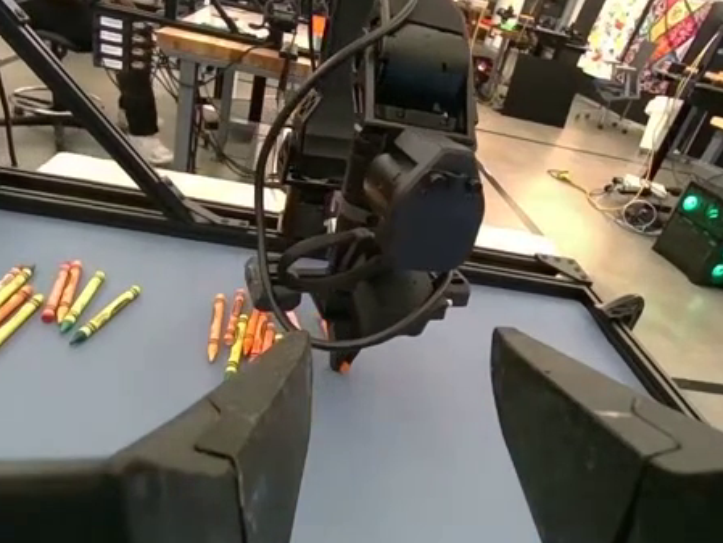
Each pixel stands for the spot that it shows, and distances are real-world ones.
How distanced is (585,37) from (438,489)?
19.068 feet

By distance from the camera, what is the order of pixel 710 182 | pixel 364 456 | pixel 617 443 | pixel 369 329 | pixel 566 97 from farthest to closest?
pixel 566 97 > pixel 710 182 > pixel 364 456 > pixel 369 329 > pixel 617 443

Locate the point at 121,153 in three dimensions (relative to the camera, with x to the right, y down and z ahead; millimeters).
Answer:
(-252, -124, 538)

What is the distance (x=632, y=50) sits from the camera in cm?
486.7

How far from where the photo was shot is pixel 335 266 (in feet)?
1.237

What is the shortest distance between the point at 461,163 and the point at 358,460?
8.83 inches

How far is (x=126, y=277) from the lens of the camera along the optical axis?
1.636 ft

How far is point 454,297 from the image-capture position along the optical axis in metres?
0.431

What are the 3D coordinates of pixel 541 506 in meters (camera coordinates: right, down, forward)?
(0.029, 0.038, 0.085)

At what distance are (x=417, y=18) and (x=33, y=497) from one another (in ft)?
1.133

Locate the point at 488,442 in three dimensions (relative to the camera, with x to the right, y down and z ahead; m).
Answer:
(0.103, 0.138, 0.424)

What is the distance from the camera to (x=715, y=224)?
3.024 m

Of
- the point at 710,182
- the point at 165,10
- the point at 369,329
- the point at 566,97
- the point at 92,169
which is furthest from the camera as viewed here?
the point at 566,97

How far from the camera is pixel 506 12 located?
5.154m

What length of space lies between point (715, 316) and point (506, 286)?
2694 millimetres

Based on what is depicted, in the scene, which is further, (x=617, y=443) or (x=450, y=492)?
(x=450, y=492)

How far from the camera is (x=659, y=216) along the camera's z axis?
11.855ft

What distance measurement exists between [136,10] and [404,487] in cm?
184.5

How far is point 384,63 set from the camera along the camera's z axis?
320 mm

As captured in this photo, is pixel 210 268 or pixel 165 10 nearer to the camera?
pixel 210 268

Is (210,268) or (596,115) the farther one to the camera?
(596,115)

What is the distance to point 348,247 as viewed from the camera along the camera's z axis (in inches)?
14.34

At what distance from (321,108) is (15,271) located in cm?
32.1
